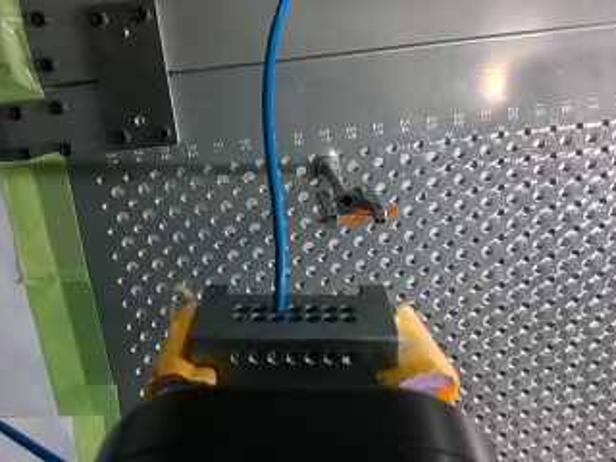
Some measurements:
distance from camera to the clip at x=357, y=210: 294 millimetres.
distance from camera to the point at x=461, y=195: 454 millimetres.
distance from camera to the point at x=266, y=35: 415 millimetres.
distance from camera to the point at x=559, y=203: 461 millimetres.
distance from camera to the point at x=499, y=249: 468 millimetres.
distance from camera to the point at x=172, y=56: 414 millimetres.
